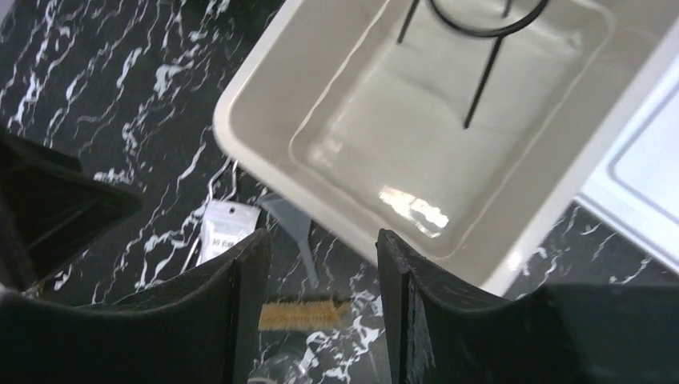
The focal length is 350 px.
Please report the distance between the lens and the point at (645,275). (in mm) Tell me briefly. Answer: Looks like 305mm.
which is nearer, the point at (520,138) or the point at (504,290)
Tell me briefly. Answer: The point at (504,290), it seems.
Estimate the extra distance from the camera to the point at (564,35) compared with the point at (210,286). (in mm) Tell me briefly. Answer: Something like 241mm.
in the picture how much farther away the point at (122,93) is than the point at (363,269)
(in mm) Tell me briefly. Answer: The point at (122,93) sits 66mm further back.
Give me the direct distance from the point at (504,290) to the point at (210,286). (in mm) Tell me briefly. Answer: I get 168mm.
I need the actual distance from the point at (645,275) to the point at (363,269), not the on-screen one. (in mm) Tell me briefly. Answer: It comes to 253mm.
